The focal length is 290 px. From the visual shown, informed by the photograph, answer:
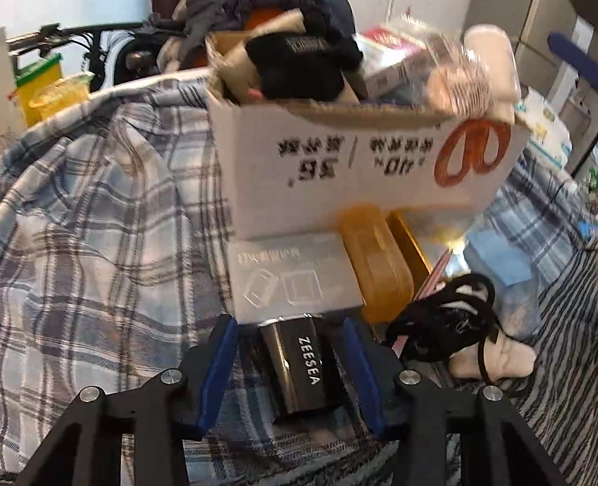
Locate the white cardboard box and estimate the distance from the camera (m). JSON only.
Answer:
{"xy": [338, 175], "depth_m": 0.138}

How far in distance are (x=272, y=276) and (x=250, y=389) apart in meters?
0.056

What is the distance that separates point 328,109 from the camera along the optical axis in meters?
0.107

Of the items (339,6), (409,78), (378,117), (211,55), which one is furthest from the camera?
(339,6)

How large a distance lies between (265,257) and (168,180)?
0.321 feet

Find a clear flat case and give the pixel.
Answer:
[291, 278]

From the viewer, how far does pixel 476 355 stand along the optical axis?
12.3cm

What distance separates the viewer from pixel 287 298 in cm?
13.4

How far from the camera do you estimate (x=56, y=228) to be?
0.134 meters

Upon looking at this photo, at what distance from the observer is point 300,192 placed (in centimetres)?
14.0

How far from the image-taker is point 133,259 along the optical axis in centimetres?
15.5

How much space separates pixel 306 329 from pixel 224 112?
0.304 ft

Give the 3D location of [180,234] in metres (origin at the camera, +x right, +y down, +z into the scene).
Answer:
(-0.071, -0.006, 0.164)

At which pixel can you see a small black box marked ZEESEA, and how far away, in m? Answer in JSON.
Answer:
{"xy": [300, 372], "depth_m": 0.104}

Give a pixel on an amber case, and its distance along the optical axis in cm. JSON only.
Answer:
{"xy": [377, 273], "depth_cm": 12.8}

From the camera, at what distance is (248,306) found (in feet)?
0.427

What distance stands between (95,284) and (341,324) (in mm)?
137

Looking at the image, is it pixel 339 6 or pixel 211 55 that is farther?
pixel 339 6

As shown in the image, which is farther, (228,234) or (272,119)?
(228,234)

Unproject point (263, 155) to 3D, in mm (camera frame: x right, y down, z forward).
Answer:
(-15, -37, 116)

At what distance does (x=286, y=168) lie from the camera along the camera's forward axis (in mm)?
125
